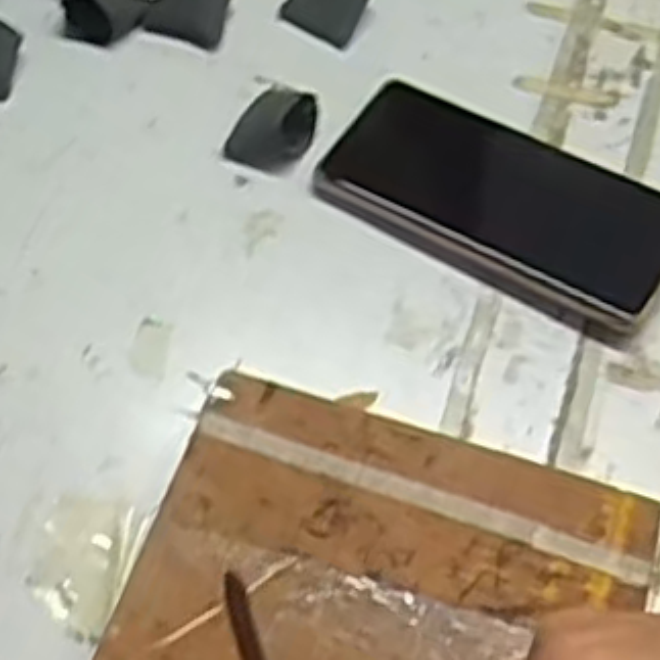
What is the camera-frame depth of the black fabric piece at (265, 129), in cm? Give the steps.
Edge pixels: (287, 87), (261, 171)
Physical size parallel to the image plane ≈ 4.2 cm
Size in the image = √((287 − 261)² + (171 − 87)²) = 88 px
Focal length ≈ 1200 px
Distance from the camera = focal length × physical size ÷ size in the image = 1200 × 4.2 ÷ 88 = 57.3 cm
